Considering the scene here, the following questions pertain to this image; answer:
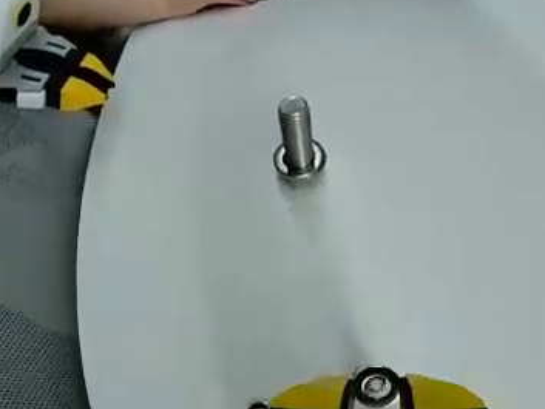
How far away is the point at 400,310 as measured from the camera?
18.2cm

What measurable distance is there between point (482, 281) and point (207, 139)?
24.6cm

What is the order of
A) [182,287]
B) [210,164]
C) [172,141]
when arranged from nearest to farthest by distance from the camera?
[182,287] → [210,164] → [172,141]

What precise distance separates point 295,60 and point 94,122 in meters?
0.24

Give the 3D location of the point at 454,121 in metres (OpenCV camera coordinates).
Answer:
(0.156, -0.078, 0.250)

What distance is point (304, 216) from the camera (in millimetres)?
227

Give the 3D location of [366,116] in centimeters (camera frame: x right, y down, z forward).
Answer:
(7.8, -7.7, 26.6)

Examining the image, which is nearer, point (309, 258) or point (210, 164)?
point (309, 258)

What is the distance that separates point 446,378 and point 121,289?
23.5 cm

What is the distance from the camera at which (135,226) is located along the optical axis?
25.1 cm

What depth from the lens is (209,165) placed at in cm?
26.6

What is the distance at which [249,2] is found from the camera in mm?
417

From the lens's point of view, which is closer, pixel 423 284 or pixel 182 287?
pixel 423 284

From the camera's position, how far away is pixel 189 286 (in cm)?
21.7

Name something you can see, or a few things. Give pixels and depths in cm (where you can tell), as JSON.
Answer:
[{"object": "small flat steel ring washer", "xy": [377, 388]}, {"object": "upright grey metal threaded stud", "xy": [297, 131], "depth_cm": 20.0}]

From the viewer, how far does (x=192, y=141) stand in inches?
11.23

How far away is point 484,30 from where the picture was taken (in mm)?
328

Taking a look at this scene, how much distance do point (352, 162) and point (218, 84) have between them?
0.17 m
